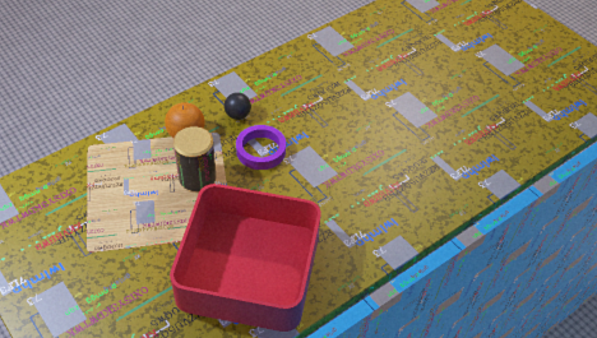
How far away from the viewer does the bin located at <246, 257> sit?

It's about 1.26m away.

Compute the depth of the ball located at <237, 106> in camera coordinates.

1.45m or so.

From the can located at <194, 158>, how far is pixel <21, 59>?

About 1.53m, straight-line.

0.58m — is the can located at <194, 158> closer than that to the camera? (Y/N)

N

does the camera sit more than 3m from pixel <194, 66>
(Y/N)

N

Distance of the ball located at <237, 106> relative to the bin located at <246, 257>?

That's roughly 0.34m.

Relative to pixel <208, 123>, how far back does pixel <21, 59> sit?

Depth difference is 1.05m.

